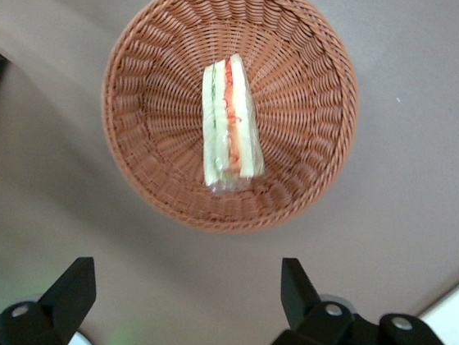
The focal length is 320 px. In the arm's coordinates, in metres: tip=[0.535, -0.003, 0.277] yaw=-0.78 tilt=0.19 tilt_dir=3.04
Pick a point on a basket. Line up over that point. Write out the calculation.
Basket: at (139, 83)
Going straight down, the gripper lands at: (224, 170)
Gap right in the picture ≈ -0.120 m
Gap up in the picture ≈ 0.077 m
Picture right, in the arm's axes = (cos(yaw), sin(yaw)) = (cos(-0.78), sin(-0.78)) = (0.711, -0.703)
Picture up, in the arm's axes = (-sin(yaw), cos(yaw)) = (0.703, 0.711)
Move = gap right × picture right + gap up × picture up = -0.120 × (0.711, -0.703) + 0.077 × (0.703, 0.711) = (-0.031, 0.139) m
Goal = tip + move = (0.535, -0.003) + (-0.031, 0.139) = (0.504, 0.136) m
Distance to move = √((-0.031)² + 0.139²) = 0.142 m
Lined up to begin with (within 0.02 m)? 0.142 ≥ 0.02, so no
